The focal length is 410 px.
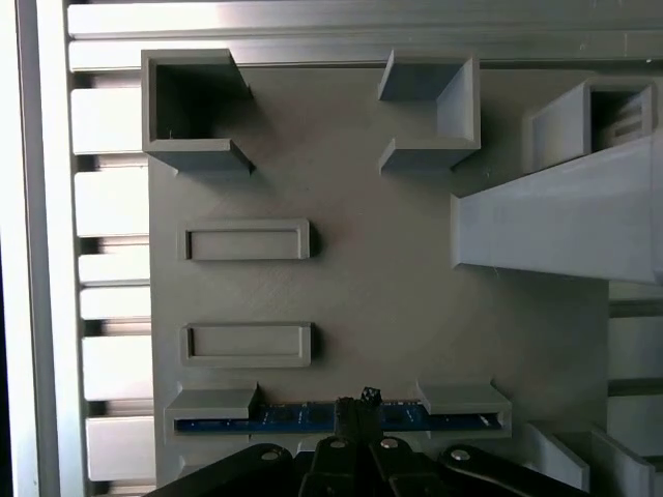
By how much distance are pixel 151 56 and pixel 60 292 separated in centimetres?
12.0

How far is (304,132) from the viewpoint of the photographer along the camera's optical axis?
0.19 meters

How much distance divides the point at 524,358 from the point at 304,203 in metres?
0.13

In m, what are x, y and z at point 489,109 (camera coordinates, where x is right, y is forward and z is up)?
(0.074, 0.190, 0.067)

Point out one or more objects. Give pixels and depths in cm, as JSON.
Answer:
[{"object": "grey holder", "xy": [464, 398], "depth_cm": 17.6}]

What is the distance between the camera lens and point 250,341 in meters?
0.18

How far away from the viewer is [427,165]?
17.8cm

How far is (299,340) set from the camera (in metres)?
0.18

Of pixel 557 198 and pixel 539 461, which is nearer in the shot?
pixel 557 198

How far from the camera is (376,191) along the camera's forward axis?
189 mm

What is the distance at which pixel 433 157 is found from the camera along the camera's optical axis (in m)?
0.16

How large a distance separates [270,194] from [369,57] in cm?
8.0

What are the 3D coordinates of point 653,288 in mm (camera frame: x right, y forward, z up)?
(161, 202, -17)

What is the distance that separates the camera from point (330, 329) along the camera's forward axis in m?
0.19

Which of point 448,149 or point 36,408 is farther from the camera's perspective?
point 36,408

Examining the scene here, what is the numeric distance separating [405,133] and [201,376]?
146mm

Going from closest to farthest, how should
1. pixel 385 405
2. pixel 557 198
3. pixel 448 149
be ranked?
pixel 557 198 < pixel 448 149 < pixel 385 405

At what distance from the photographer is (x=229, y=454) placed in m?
0.19
